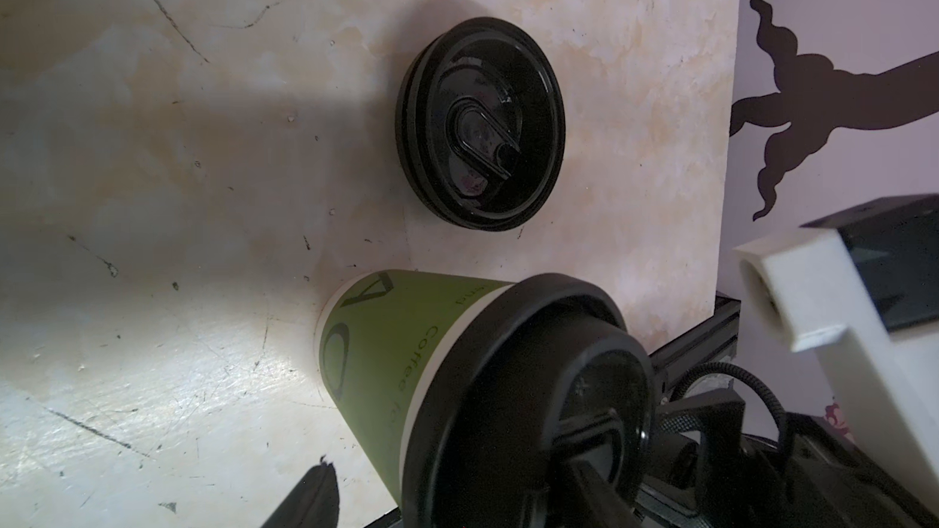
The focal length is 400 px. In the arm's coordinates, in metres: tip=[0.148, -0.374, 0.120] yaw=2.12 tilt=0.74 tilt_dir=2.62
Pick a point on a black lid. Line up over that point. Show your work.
Black lid: at (482, 104)
Spot straight below the gripper: (444, 490)
Offset right in the picture ≈ 0.094 m
Offset up in the picture ≈ 0.110 m
Picture right, in the arm's axes = (cos(yaw), sin(yaw)) = (cos(2.12), sin(2.12)) = (-0.522, 0.853)
Picture up, in the arm's axes = (-sin(yaw), cos(yaw)) = (-0.853, -0.522)
Move = offset right × picture right + offset up × picture up = 0.094 × (-0.522, 0.853) + 0.110 × (-0.853, -0.522) = (-0.143, 0.023) m
Target = tip + move = (0.148, -0.374) + (-0.143, 0.023) = (0.005, -0.351) m
Length of the move = √((-0.143)² + 0.023²) = 0.145 m
Lined up already (within 0.02 m)? 0.145 ≥ 0.02, so no
